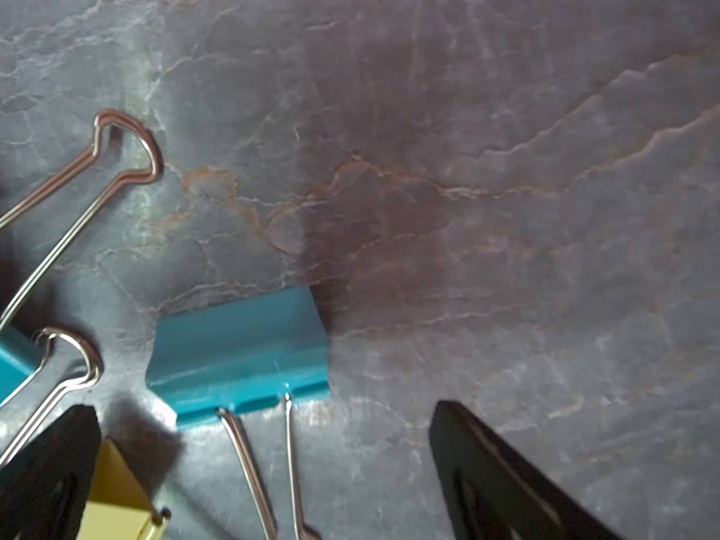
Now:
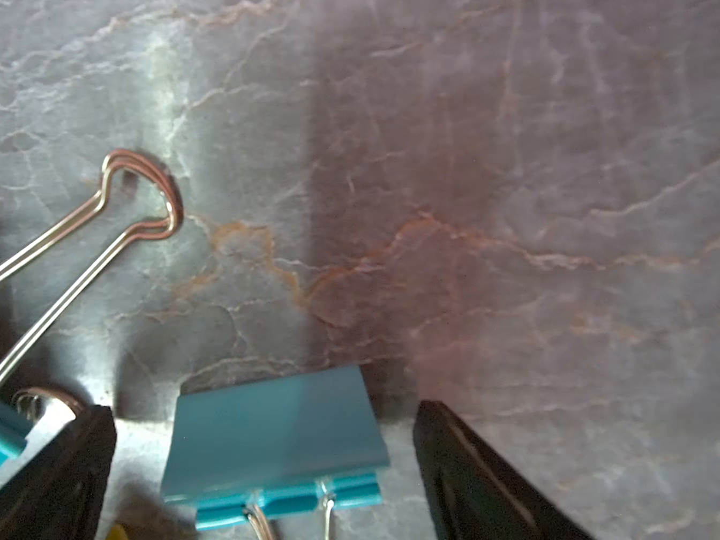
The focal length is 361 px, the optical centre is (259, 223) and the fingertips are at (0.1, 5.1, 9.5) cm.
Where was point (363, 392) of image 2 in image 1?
[314, 309]
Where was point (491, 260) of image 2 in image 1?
[411, 193]
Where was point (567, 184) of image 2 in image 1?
[465, 130]
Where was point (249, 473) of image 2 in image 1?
[220, 379]
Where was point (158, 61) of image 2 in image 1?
[137, 35]
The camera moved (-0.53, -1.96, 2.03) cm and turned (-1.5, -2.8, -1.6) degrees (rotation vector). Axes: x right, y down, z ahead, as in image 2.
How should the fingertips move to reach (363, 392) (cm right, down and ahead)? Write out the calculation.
Same point in image 1: (314, 309)
Lens distortion: small
With the camera's turn undone = (314, 309) rotated by (1.5, 2.8, 1.6) degrees = (330, 302)
Disparity in y = 302 - 392 = -90 px
Pixels from centre = 302 - 223 = 79 px
Depth = (focal length * move down - pixels from centre * move ahead) / disparity = (361 * (-1.96) - 79 * 2.03) / (-90) = (-707.56 - 160.37) / (-90) = -867.93 / (-90) = 9.6 cm
Right of the camera: about 2.8 cm
Down from the camera: about 4.2 cm
Offset = (right, down, depth) - fingertips = (2.8, 4.2, 9.6) - (0.1, 5.1, 9.5) = (2.7, -0.9, 0.1) cm
Between the fingers? maybe
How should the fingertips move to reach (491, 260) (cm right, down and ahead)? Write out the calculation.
Same point in image 1: (411, 193)
Lens distortion: small
With the camera's turn undone = (411, 193) rotated by (1.5, 2.8, 1.6) degrees = (434, 187)
Disparity in y = 187 - 260 = -73 px
Pixels from centre = 187 - 223 = -36 px
Depth = (focal length * move down - pixels from centre * move ahead) / disparity = (361 * (-1.96) - (-36) * 2.03) / (-73) = (-707.56 - (-73.08)) / (-73) = -634.48 / (-73) = 8.7 cm
Right of the camera = (x - centre x) * depth / focal length = (491 - 259) * 8.7 / 361 = 5.6 cm
Down from the camera = (y - centre y) * depth / focal length = (260 - 223) * 8.7 / 361 = 0.9 cm
Offset = (right, down, depth) - fingertips = (5.6, 0.9, 8.7) - (0.1, 5.1, 9.5) = (5.5, -4.2, -0.8) cm
Between the fingers? no
